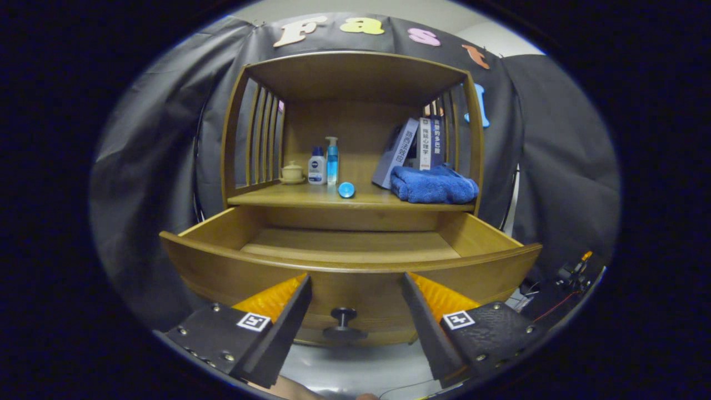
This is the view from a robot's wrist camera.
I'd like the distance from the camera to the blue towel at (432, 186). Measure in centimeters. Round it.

33 cm

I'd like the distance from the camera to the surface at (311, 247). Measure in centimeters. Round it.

39 cm

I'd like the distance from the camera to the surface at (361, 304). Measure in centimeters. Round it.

15 cm

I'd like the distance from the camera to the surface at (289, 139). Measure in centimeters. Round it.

63 cm

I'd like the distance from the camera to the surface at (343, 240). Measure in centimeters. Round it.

43 cm

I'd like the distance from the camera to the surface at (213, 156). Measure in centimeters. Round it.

54 cm

